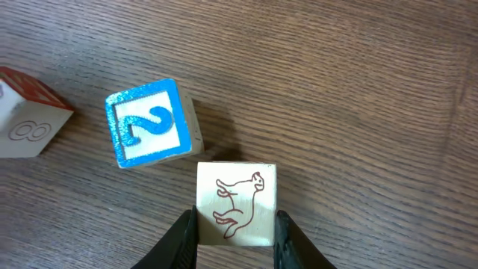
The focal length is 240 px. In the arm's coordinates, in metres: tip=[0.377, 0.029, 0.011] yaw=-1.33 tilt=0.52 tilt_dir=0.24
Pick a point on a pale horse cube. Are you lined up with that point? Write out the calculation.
Pale horse cube: at (236, 204)
Spot straight below the gripper: (235, 223)
Gap right in the picture ~ 0.001 m
Gap up in the picture ~ 0.008 m
Picture right, in the arm's axes = (cos(yaw), sin(yaw)) = (cos(-1.33), sin(-1.33)) = (0.238, -0.971)
Picture up, in the arm's axes = (-sin(yaw), cos(yaw)) = (0.971, 0.238)
Move = gap right * picture right + gap up * picture up = 0.001 * (0.238, -0.971) + 0.008 * (0.971, 0.238) = (0.008, 0.001) m
Target = tip + move = (0.377, 0.029) + (0.008, 0.001) = (0.385, 0.030) m
Length of the move = sqrt(0.008**2 + 0.001**2) = 0.008 m
Lined up (within 0.02 m)? 0.008 < 0.02, so yes
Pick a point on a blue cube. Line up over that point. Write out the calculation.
Blue cube: at (147, 123)
Spot straight below the gripper: (235, 223)
Gap right in the picture ~ -0.034 m
Gap up in the picture ~ 0.038 m
Picture right, in the arm's axes = (cos(yaw), sin(yaw)) = (cos(-1.33), sin(-1.33)) = (0.238, -0.971)
Picture up, in the arm's axes = (-sin(yaw), cos(yaw)) = (0.971, 0.238)
Move = gap right * picture right + gap up * picture up = -0.034 * (0.238, -0.971) + 0.038 * (0.971, 0.238) = (0.029, 0.042) m
Target = tip + move = (0.377, 0.029) + (0.029, 0.042) = (0.406, 0.071) m
Length of the move = sqrt(0.029**2 + 0.042**2) = 0.051 m
Lined up before moving (within 0.02 m)? 0.051 >= 0.02, so no
